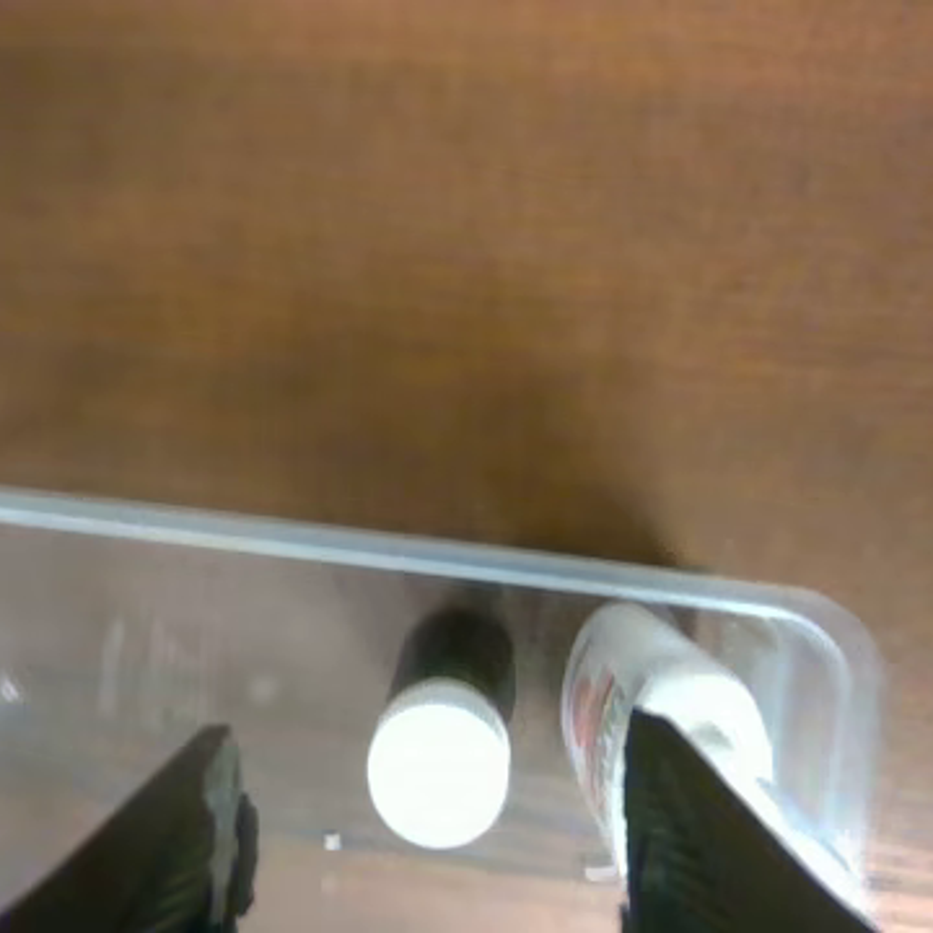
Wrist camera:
(1) What's the grasp width for the white cap at 441,734?
Solution: ~3.0 centimeters.
(2) Depth of the white cap at 441,734 from the viewer?
Solution: ~17.9 centimeters.
